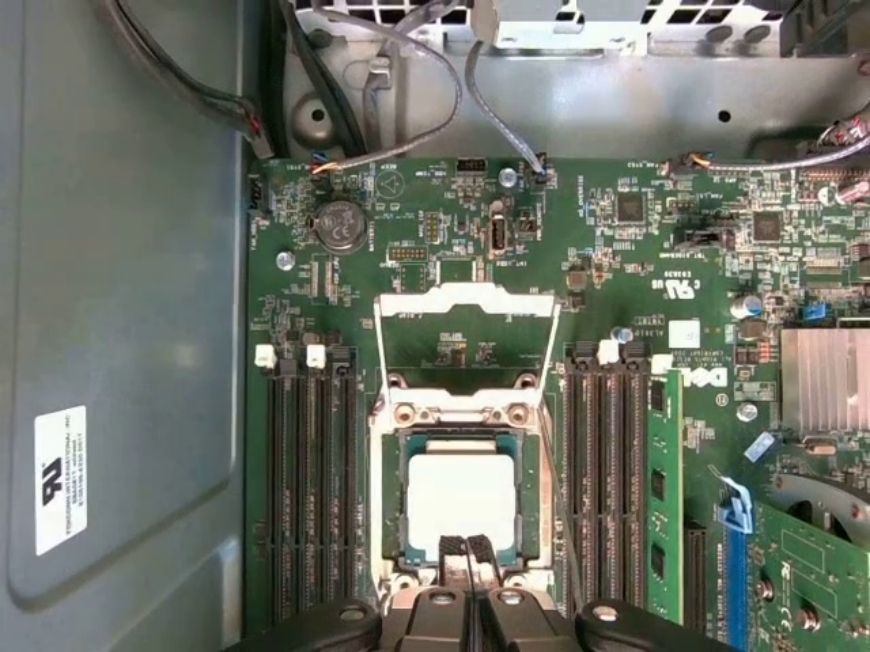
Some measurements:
1. How long is the white label, as best you can tell, in cm?
approx. 3.0 centimeters
2. How far is the white label from where the picture was taken, in cm?
approx. 11.9 centimeters
